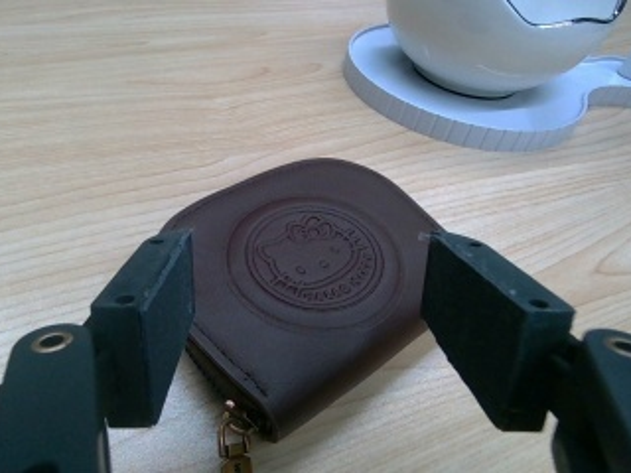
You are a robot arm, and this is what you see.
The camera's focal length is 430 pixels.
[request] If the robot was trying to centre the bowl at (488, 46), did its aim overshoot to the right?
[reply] no
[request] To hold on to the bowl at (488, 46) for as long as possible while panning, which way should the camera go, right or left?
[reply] right
